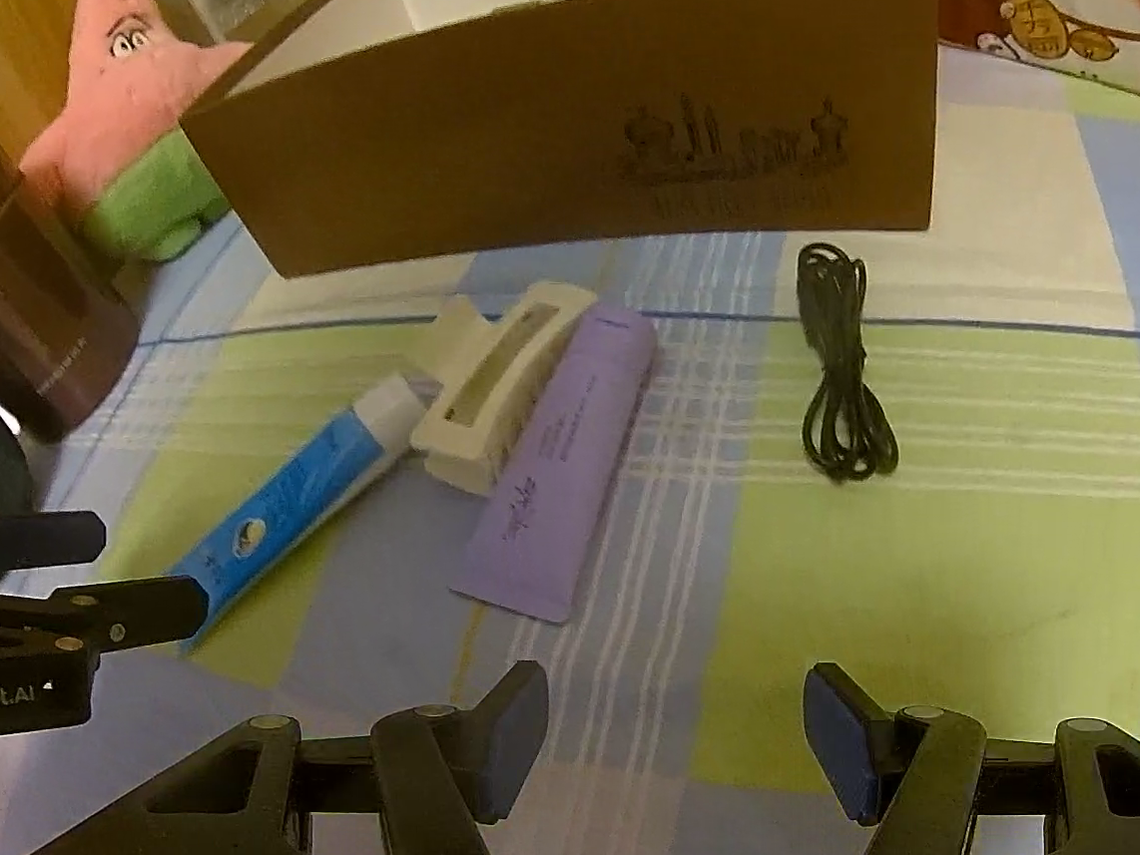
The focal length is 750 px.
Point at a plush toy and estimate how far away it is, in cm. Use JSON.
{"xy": [119, 172], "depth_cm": 33.8}
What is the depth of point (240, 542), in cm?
24.7
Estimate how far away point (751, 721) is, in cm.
19.9
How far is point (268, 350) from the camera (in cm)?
33.2
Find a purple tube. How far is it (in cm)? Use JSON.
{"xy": [529, 546], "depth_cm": 23.0}
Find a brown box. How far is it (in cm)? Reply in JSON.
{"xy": [690, 50], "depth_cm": 23.1}
